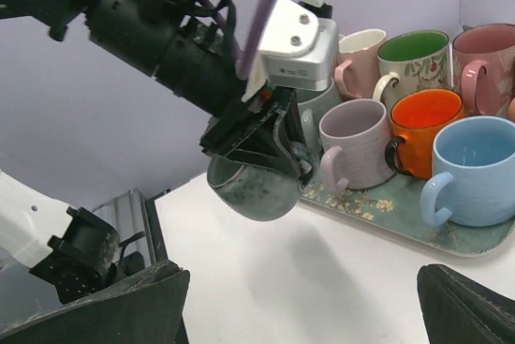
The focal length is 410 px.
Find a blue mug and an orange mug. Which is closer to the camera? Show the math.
Blue mug: at (475, 189), depth ~ 41.7 cm
Orange mug: at (431, 108), depth ~ 51.7 cm
Compare the depths: 41.7 < 51.7
Closer to the camera: blue mug
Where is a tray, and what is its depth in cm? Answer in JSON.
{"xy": [384, 205], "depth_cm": 52.5}
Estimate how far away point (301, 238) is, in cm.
53.6
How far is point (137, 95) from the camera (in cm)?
66.6
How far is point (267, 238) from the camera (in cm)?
55.7
